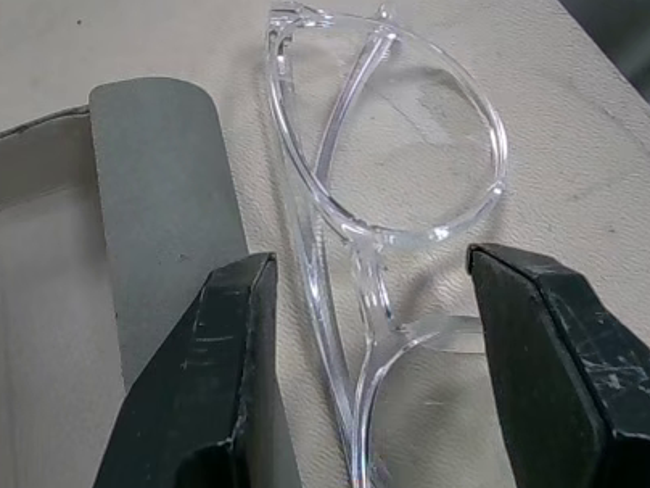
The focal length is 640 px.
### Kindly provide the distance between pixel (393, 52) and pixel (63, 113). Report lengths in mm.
82

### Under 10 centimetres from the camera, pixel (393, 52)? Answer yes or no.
No

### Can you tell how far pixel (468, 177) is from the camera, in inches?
5.9

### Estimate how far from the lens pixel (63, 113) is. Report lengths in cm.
13.7

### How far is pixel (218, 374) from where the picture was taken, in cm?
7.0

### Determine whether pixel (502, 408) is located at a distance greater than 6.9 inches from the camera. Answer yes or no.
No

